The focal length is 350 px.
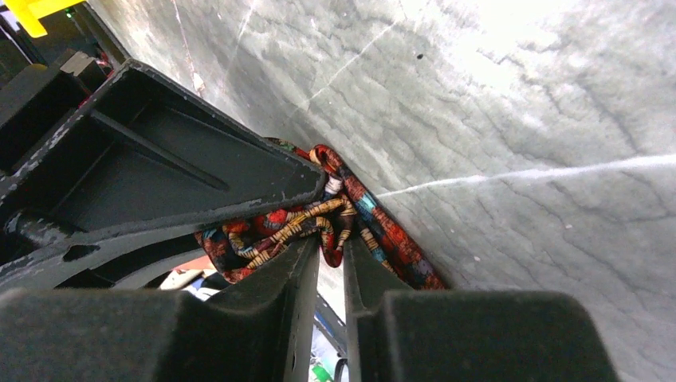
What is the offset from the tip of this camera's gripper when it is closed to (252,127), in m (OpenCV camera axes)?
(-0.044, -0.052, 0.036)

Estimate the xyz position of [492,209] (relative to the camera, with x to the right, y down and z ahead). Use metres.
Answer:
(0.035, 0.005, 0.082)

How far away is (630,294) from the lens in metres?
0.066

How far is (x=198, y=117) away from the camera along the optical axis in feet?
0.426

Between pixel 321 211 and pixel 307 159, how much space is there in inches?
0.89

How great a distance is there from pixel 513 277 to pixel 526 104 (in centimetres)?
5.0

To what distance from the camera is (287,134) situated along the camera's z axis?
0.500 feet

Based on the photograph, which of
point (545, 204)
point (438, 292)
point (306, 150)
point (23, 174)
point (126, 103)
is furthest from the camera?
point (306, 150)

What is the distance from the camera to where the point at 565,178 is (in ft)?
0.208

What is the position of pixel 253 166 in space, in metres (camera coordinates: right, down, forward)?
(-0.033, -0.008, 0.127)

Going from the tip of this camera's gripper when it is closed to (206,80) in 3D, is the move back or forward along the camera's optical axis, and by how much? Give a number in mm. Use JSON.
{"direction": "forward", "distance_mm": 50}

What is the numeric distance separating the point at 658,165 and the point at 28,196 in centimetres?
15.2

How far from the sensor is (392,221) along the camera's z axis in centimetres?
12.0

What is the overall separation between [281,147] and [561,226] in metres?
0.093

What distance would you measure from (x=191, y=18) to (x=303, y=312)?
0.147 meters

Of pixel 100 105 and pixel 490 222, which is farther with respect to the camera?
pixel 100 105

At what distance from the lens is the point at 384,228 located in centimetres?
11.9

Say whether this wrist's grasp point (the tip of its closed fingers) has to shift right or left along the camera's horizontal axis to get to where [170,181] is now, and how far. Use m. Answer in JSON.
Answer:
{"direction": "left", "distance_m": 0.056}

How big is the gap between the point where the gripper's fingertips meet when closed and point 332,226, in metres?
0.020

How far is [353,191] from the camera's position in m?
0.124

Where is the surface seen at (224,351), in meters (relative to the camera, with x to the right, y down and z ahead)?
(-0.015, 0.021, 0.044)

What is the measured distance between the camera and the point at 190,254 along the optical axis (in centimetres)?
14.6

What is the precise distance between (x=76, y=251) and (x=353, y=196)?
0.089 metres

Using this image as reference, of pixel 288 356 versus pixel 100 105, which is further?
pixel 100 105

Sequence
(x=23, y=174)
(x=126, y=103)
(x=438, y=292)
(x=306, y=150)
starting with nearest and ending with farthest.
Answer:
(x=438, y=292)
(x=23, y=174)
(x=126, y=103)
(x=306, y=150)

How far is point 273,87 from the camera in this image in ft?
0.447

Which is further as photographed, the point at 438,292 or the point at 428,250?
the point at 428,250
